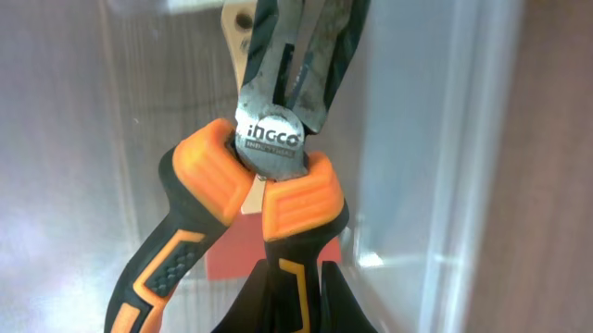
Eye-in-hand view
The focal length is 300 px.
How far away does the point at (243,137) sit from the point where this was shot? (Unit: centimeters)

8.0 centimeters

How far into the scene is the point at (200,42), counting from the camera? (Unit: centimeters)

18.0 centimeters

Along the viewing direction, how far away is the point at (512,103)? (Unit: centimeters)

22.0 centimeters

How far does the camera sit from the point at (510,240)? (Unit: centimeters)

24.8 centimeters

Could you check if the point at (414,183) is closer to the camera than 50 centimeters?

yes

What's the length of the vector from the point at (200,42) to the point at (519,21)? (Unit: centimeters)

21.5 centimeters

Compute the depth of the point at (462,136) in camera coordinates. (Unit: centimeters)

22.0 centimeters

